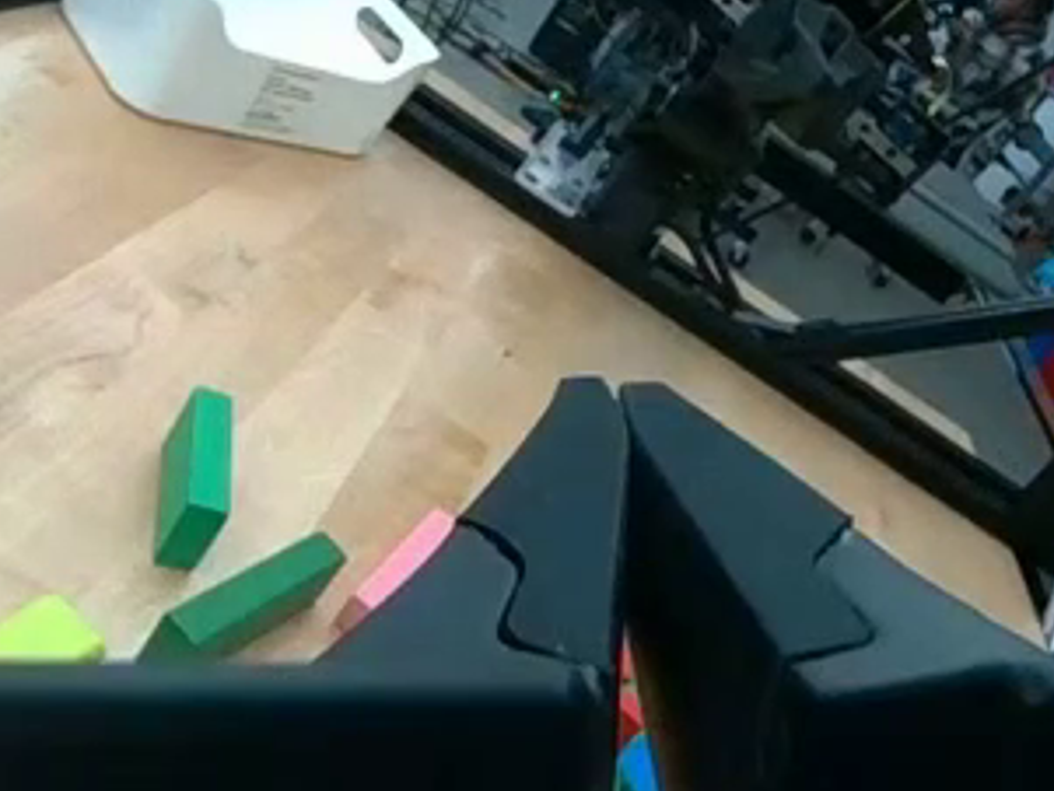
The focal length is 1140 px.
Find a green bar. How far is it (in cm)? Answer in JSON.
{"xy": [197, 449], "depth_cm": 38.2}
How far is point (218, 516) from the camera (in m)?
0.367
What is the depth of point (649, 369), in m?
0.711
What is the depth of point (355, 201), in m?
0.671
